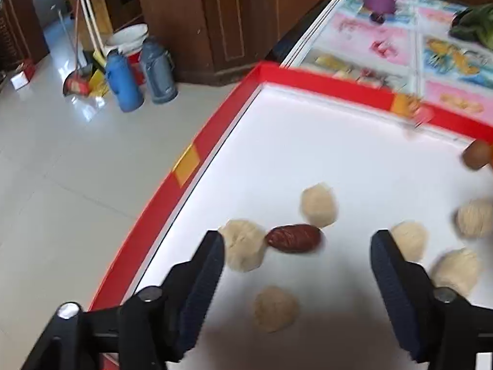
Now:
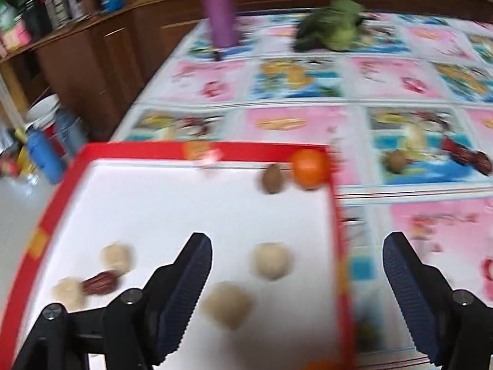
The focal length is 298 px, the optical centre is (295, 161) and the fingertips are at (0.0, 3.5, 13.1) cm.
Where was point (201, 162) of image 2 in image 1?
[405, 118]
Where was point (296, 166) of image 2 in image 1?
out of view
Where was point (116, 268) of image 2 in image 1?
[314, 219]
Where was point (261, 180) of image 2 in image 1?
[463, 154]
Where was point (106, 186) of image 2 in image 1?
[282, 115]
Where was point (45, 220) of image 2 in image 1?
[199, 138]
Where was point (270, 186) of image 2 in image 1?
[478, 162]
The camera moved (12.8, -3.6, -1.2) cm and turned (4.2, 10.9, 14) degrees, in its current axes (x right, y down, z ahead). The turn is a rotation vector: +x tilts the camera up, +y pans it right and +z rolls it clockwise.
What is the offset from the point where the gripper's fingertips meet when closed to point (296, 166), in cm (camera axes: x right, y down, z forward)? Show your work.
Match in image 1: out of view, so can't triangulate
Estimated depth ≈ 25.2 cm
Right of the camera = (x - centre x) * depth / focal length = (296 - 295) * 25.2 / 298 = 0.1 cm
Down from the camera = (y - centre y) * depth / focal length = (166 - 161) * 25.2 / 298 = 0.4 cm
Offset = (right, down, depth) - fingertips = (0.1, 0.4, 25.2) - (0.0, 3.5, 13.1) = (0.1, -3.1, 12.1) cm
Would closing now pinch that exact spot? no
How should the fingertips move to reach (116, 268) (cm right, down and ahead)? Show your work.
Match in image 1: (314, 219)
Lens distortion: too large to triangulate
Estimated depth ≈ 18.6 cm
Right of the camera ≈ -13.6 cm
Down from the camera ≈ 8.1 cm
Offset = (right, down, depth) - fingertips = (-13.6, 8.1, 18.6) - (0.0, 3.5, 13.1) = (-13.6, 4.6, 5.5) cm
Would closing now pinch that exact spot? no
